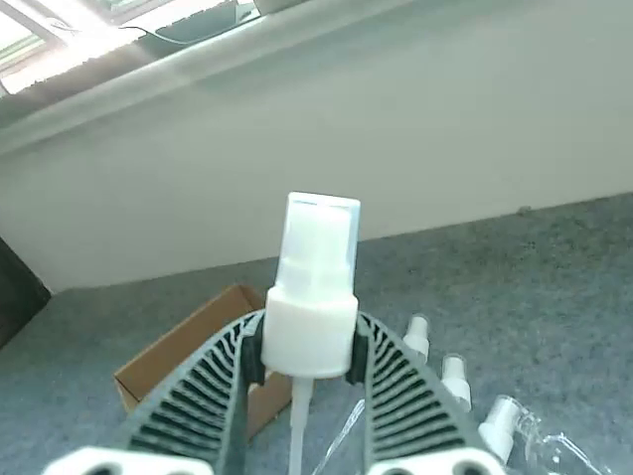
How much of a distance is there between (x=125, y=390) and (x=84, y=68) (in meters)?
0.329

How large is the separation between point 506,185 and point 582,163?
71mm

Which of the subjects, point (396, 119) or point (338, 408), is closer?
point (338, 408)

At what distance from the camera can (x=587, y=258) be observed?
38.4 cm

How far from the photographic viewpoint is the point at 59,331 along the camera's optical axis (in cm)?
66.0

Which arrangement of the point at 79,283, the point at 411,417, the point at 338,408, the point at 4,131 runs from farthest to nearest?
the point at 79,283 → the point at 4,131 → the point at 338,408 → the point at 411,417

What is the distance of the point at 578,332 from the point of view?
1.083 feet

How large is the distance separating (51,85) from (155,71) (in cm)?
13.6

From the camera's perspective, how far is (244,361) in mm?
111

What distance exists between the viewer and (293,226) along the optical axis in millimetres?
112

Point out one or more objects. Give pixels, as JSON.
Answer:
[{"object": "thin tube", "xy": [298, 436]}]

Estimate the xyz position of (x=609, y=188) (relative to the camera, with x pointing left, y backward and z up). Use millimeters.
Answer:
(-289, -435, 48)

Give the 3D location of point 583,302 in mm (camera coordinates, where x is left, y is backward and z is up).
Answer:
(-211, -350, -51)

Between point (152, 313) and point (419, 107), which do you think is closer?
point (419, 107)

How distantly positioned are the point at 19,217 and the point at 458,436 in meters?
0.763

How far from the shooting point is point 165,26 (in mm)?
435

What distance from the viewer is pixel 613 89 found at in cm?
38.3

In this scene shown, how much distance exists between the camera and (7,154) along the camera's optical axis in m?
0.607
